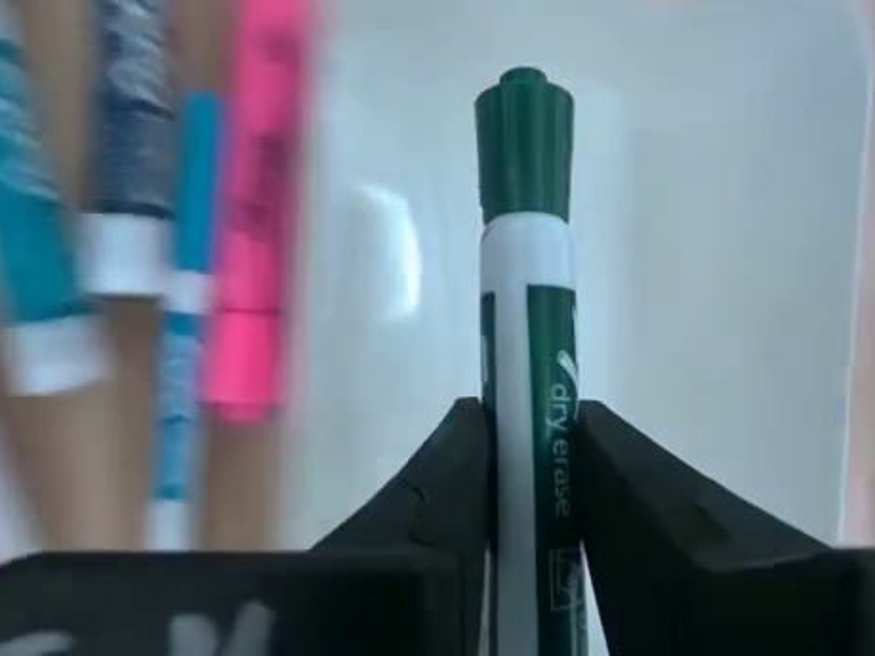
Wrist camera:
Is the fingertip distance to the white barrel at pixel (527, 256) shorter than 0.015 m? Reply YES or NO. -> NO
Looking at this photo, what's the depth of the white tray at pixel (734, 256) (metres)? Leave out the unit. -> 0.241
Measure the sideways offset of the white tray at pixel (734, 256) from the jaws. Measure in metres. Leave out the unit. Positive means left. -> -0.093
